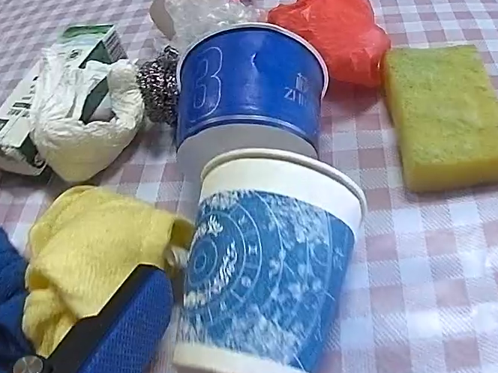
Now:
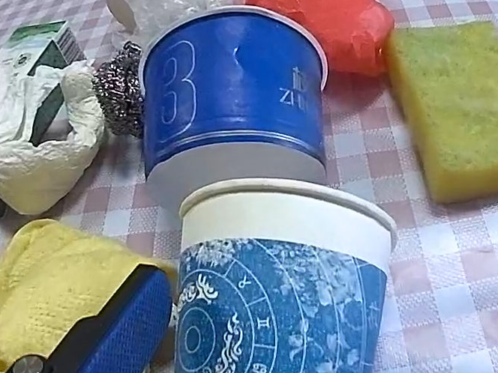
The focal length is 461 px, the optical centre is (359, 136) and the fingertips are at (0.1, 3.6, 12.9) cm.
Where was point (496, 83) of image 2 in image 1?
[470, 97]
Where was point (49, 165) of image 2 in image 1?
[94, 141]
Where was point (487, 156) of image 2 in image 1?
[454, 154]
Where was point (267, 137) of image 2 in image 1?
[272, 122]
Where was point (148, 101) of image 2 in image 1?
[182, 93]
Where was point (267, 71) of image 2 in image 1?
[276, 74]
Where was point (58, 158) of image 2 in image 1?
[103, 135]
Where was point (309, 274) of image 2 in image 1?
[290, 218]
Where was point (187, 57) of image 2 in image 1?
[215, 59]
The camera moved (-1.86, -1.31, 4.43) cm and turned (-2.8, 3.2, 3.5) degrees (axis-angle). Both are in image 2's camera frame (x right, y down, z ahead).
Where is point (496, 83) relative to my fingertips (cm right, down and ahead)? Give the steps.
In image 1: (470, 97)
Lens distortion: small
Corrected for the turn = (470, 97) rotated by (2.8, -3.2, -3.5) degrees = (440, 69)
Shift in x = 440 − 496 = -56 px
Pixels from centre = 440 − 359 = 81 px
Depth = (focal length × move right − pixels from centre × move ahead) / shift = (461 × (-1.86) − 81 × 4.43) / (-56) = (-857.46 − 358.83) / (-56) = -1216.29 / (-56) = 21.7 cm
Right of the camera ≈ 6.7 cm
Down from the camera ≈ -2.6 cm
Offset = (right, down, depth) − fingertips = (6.7, -2.6, 21.7) − (0.1, 3.6, 12.9) = (6.6, -6.2, 8.8) cm
Would the fingertips close on that exact spot? no
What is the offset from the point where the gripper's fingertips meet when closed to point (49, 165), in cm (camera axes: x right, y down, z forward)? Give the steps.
In image 1: (94, 141)
Lens distortion: too large to triangulate
Estimated depth ≈ 18.1 cm
Right of the camera ≈ -14.6 cm
Down from the camera ≈ 1.4 cm
Offset = (right, down, depth) − fingertips = (-14.6, 1.4, 18.1) − (0.1, 3.6, 12.9) = (-14.7, -2.2, 5.2) cm
Would the fingertips close on that exact spot? no
